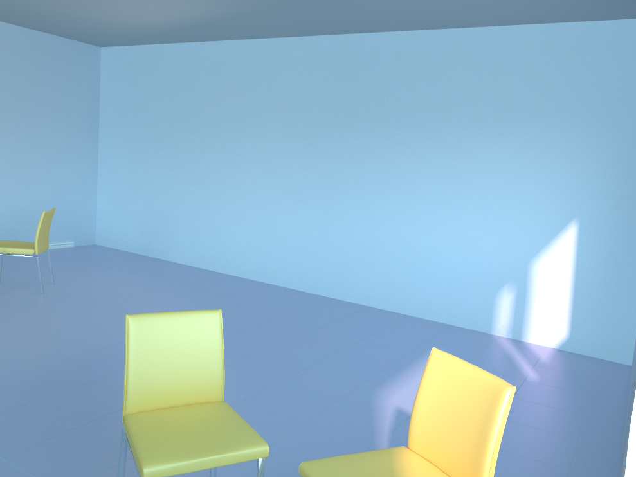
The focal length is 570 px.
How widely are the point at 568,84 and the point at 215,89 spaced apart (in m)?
3.55

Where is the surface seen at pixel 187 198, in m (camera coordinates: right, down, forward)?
(-1.48, -0.45, 6.46)

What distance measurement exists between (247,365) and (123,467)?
153 centimetres

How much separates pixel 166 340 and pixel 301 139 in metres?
3.82

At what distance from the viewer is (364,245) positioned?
17.2 feet

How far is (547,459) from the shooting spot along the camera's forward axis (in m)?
2.62

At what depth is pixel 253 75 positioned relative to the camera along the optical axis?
19.4ft

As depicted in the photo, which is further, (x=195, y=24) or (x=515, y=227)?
(x=195, y=24)

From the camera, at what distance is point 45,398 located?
9.35 feet

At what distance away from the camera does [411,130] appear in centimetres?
502

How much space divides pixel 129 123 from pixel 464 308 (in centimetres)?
458

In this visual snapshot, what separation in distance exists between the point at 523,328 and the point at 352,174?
200cm

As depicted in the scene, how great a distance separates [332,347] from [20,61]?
4897 mm

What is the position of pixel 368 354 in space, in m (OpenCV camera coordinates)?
(0.35, 0.79, 3.90)

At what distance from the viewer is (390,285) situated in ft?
16.8

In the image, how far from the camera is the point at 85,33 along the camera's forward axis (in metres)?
6.34

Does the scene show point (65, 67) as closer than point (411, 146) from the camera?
No

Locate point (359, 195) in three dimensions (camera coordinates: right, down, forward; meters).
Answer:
(0.38, -0.40, 5.24)

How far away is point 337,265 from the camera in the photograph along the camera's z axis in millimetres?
5409

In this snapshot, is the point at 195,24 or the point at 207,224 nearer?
the point at 195,24

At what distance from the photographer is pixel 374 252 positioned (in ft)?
17.0

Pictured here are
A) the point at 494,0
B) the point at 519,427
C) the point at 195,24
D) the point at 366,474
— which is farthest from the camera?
the point at 195,24

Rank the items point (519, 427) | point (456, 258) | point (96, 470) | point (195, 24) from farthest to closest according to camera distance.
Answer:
point (195, 24) → point (456, 258) → point (519, 427) → point (96, 470)
